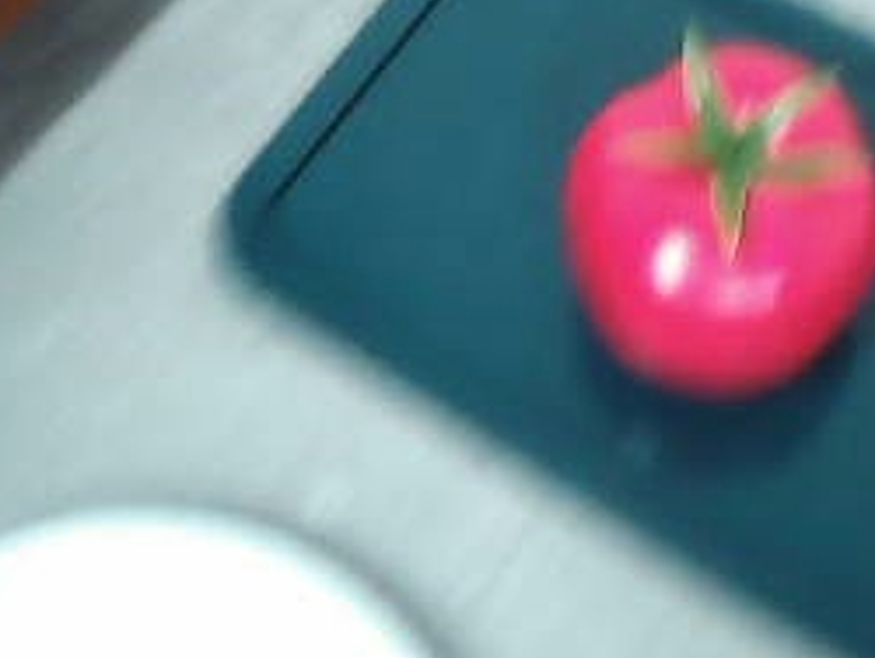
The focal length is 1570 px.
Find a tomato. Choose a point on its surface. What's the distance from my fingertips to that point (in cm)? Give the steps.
Where the fingertips would meet: at (506, 640), depth ≈ 12.3 cm
Tomato: at (726, 197), depth ≈ 35.7 cm
Ahead = object depth - fingertip depth = 35.7 - 12.3 = 23.4 cm
Right of the fingertips ≈ 5.2 cm
Down from the fingertips ≈ -4.4 cm
Distance = sqrt(ahead^2 + right^2 + down^2) = sqrt(23.4^2 + 5.2^2 + (-4.4)^2) = 24.4 cm
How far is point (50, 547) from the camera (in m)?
0.39
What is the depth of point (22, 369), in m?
0.43
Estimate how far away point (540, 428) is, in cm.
40.8
